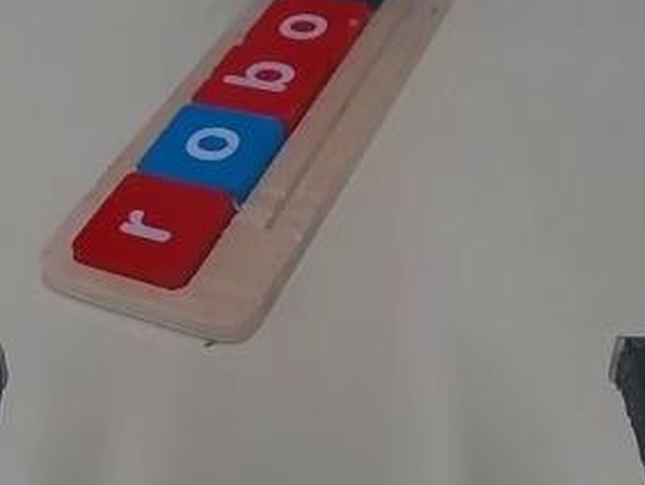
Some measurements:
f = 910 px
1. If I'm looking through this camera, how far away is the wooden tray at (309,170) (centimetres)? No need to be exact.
24 centimetres
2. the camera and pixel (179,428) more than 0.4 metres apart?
no
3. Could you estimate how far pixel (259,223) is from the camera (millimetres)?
224 millimetres
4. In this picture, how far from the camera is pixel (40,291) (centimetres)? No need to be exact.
22 centimetres
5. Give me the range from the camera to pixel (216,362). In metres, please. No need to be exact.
0.20 metres
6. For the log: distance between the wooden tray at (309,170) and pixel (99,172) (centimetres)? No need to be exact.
6 centimetres
